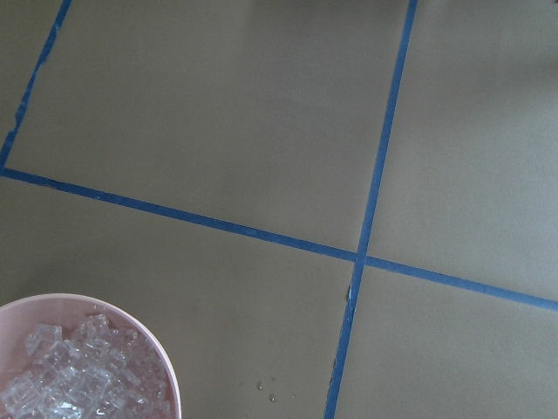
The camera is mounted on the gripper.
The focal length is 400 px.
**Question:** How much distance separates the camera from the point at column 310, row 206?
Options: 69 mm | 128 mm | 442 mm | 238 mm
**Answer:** 442 mm

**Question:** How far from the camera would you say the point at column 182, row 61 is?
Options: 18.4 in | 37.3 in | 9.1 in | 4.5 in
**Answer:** 18.4 in

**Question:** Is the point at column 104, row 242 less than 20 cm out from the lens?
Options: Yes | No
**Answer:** No

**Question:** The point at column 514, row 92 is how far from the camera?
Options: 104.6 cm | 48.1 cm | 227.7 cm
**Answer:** 48.1 cm

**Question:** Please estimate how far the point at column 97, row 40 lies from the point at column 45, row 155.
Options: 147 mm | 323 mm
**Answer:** 147 mm

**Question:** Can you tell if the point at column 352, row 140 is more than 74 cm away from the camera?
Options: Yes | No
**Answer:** No

